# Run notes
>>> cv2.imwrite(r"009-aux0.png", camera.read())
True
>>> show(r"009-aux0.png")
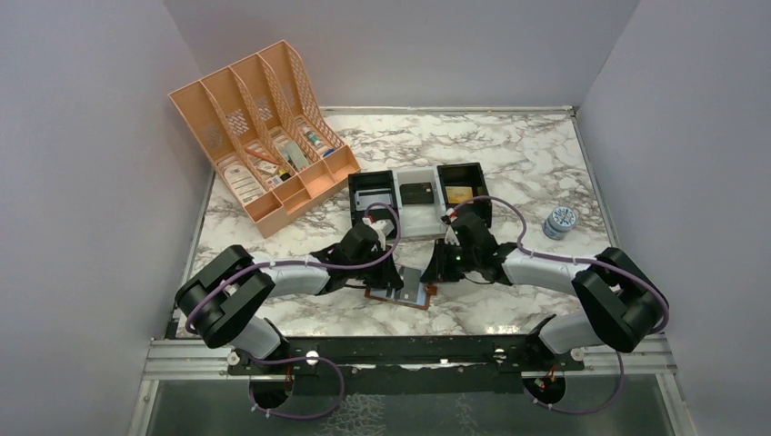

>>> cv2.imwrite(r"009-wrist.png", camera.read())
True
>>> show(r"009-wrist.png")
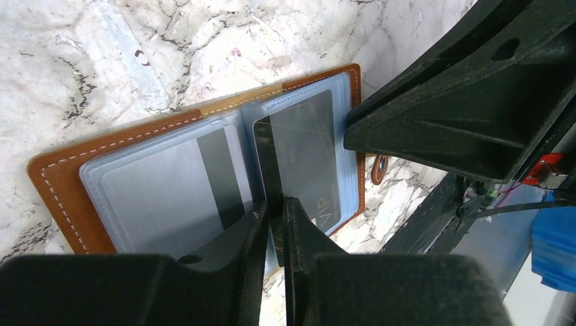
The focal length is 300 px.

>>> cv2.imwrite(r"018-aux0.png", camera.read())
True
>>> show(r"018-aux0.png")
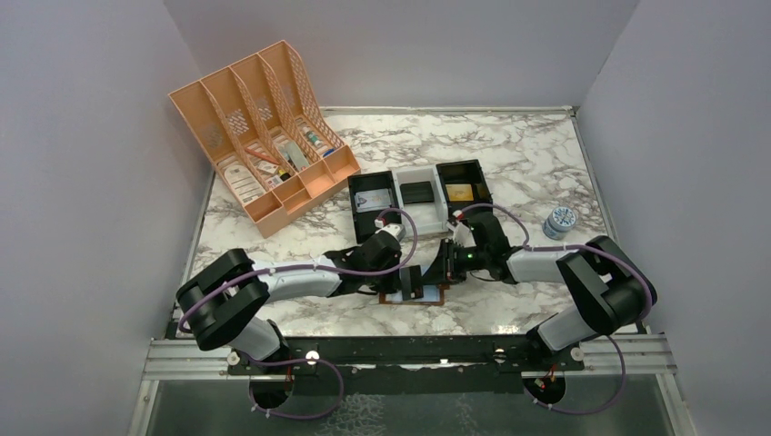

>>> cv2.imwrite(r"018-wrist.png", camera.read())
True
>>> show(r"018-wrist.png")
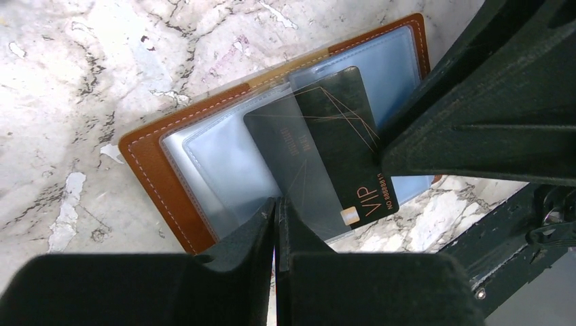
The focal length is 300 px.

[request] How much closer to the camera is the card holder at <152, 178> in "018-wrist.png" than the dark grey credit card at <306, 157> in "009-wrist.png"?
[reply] 3.3 cm
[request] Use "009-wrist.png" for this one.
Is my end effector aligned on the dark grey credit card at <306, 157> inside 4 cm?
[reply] Yes
